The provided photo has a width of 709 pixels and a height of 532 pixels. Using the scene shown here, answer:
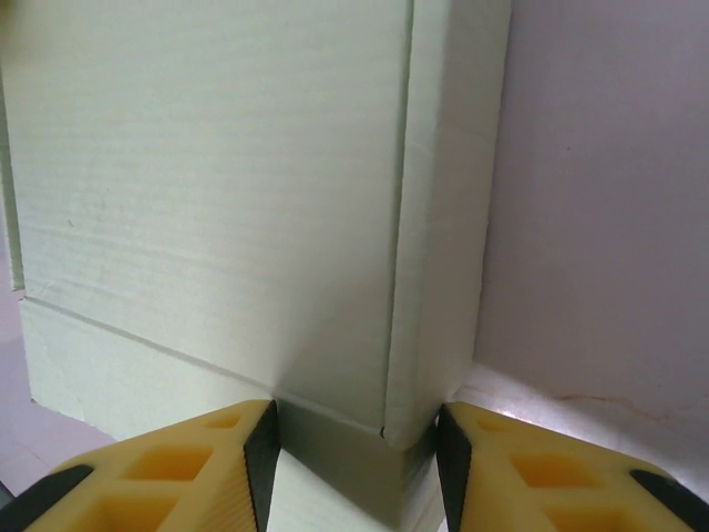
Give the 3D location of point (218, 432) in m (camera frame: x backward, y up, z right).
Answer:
(-0.074, -0.029, -0.023)

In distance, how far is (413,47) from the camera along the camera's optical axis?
69mm

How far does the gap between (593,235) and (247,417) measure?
0.260 feet

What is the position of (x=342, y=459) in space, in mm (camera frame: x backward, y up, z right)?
(-88, -39, -2)

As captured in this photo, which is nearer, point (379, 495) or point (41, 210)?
point (379, 495)

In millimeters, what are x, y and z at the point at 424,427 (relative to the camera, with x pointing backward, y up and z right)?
(-86, -32, 14)

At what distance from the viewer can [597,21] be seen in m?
0.085

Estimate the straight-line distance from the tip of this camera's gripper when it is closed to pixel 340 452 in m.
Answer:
0.008

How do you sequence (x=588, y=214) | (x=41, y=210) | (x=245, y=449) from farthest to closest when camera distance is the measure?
(x=41, y=210), (x=588, y=214), (x=245, y=449)

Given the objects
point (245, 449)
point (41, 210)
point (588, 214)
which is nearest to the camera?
point (245, 449)

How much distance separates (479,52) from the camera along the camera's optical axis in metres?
0.079

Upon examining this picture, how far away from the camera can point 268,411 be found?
86 millimetres

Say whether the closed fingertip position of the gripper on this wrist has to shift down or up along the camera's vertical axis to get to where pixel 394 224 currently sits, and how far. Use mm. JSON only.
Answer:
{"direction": "up", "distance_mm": 41}

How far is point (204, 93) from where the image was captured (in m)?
0.094

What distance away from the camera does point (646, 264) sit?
87mm

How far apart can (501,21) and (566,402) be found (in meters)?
0.084

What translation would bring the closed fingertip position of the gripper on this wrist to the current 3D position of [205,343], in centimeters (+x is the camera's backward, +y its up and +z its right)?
(-1.1, 1.5, -3.7)

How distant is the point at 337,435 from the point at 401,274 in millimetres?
36

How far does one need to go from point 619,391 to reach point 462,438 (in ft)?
0.140

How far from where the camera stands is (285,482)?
0.322 ft

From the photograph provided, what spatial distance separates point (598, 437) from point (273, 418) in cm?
7.3

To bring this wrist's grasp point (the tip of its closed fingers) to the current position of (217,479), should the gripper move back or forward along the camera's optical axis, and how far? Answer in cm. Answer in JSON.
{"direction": "back", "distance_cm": 3.3}

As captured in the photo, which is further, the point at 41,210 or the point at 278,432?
the point at 41,210

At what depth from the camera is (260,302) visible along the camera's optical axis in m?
0.093

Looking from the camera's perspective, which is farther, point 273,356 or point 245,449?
point 273,356

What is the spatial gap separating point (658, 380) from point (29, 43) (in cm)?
19.2

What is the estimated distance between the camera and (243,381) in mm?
100
